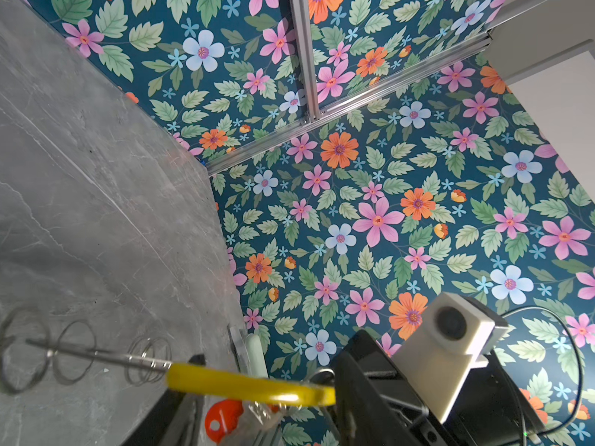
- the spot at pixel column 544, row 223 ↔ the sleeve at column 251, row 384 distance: 88.4 centimeters.
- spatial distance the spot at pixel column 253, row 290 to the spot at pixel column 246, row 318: 8.3 centimeters.
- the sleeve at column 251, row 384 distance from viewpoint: 7.0 centimeters.
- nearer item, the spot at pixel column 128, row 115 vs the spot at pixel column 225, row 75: The spot at pixel column 128, row 115.
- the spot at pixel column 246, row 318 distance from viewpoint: 75.4 centimeters.
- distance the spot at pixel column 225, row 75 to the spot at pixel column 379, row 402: 67.0 centimeters.
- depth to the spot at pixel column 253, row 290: 77.1 centimeters.
